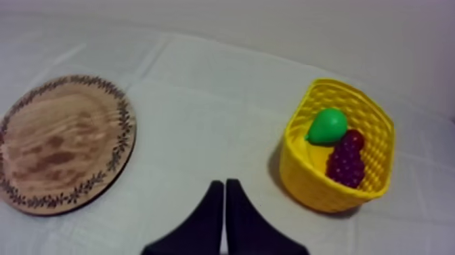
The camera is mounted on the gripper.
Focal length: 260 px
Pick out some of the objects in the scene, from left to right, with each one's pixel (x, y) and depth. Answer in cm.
round wooden board: [64, 142]; 38.4 cm
yellow basket: [302, 167]; 32.8 cm
green toy pear: [330, 125]; 44.8 cm
red toy fruit: [346, 167]; 39.0 cm

